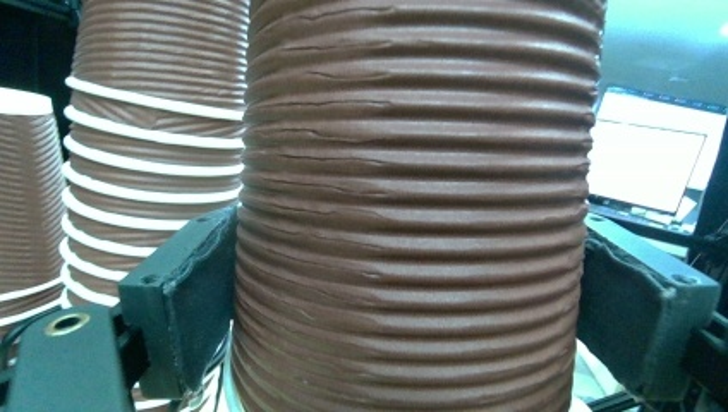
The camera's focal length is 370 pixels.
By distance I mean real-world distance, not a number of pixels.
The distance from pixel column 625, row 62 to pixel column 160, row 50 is 555.3 centimeters.
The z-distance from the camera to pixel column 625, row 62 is 439.1 centimeters.
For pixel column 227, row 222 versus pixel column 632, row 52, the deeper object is pixel column 632, row 52.
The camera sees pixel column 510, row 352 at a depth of 6.1 centimeters.
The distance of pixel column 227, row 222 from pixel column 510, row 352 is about 6.2 centimeters.
